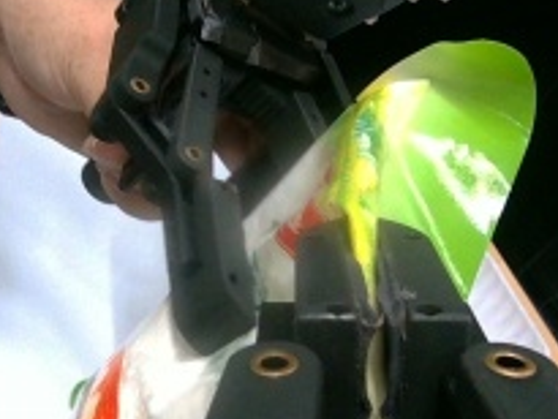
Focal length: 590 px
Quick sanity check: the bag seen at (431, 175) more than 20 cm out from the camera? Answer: No
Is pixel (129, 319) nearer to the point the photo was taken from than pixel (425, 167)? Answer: No
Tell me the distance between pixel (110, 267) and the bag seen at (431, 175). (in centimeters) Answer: 35.3 cm or so.
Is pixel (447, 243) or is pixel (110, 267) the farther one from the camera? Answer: Pixel (110, 267) is more distant.
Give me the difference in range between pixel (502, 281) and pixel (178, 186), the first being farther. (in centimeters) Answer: Looks like 29.8 cm.
